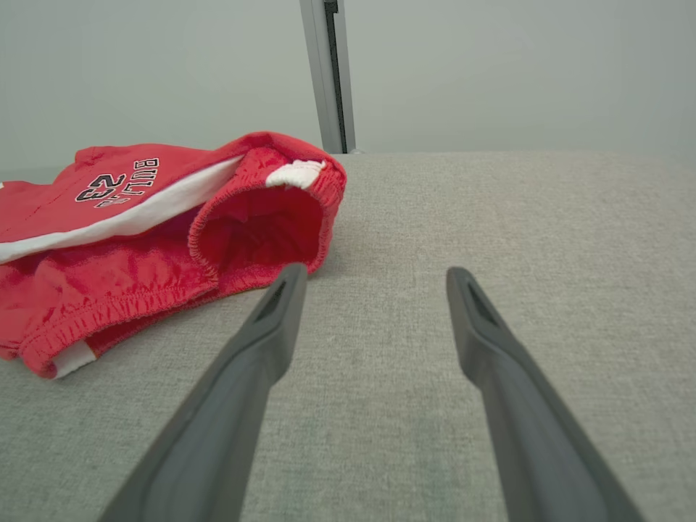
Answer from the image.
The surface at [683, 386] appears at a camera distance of 14 centimeters.
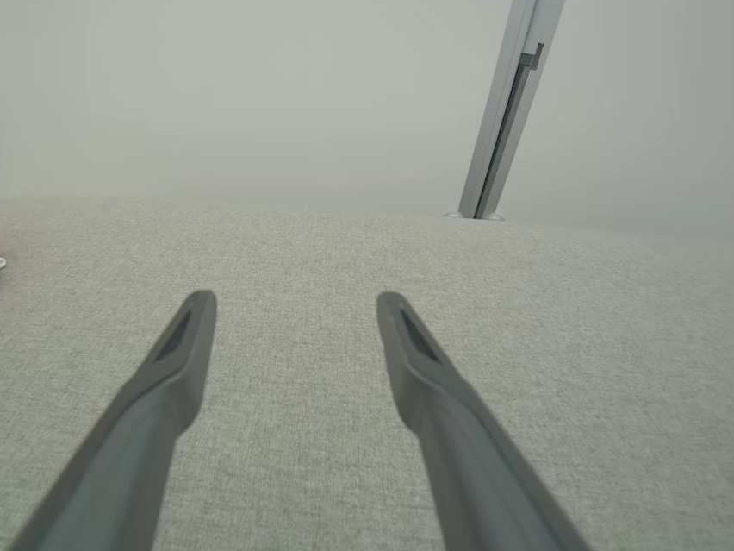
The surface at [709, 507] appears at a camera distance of 19 centimeters.
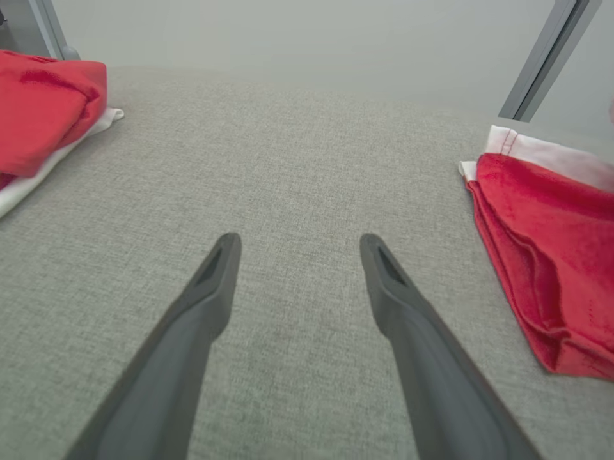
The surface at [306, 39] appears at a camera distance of 57 centimeters.
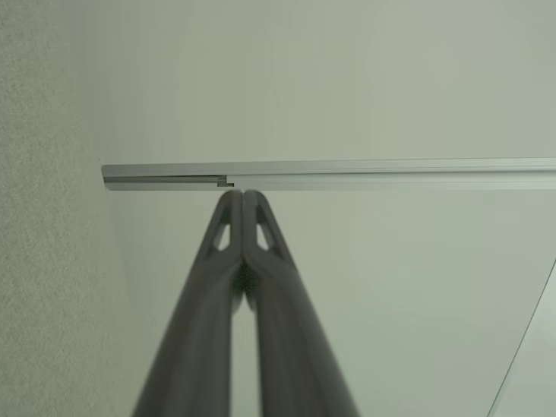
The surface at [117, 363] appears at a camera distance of 42 centimeters.
